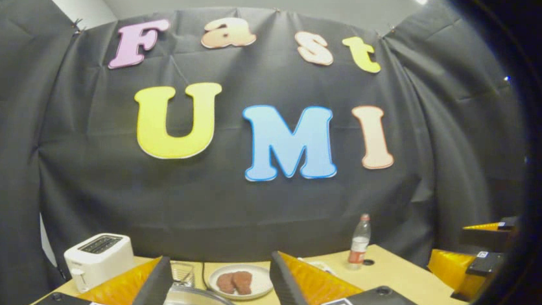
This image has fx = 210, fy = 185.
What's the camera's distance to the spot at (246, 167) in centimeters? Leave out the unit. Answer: 76.5
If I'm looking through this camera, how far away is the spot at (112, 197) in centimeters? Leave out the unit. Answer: 60.9
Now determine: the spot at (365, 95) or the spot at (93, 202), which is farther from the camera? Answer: spot at (365, 95)
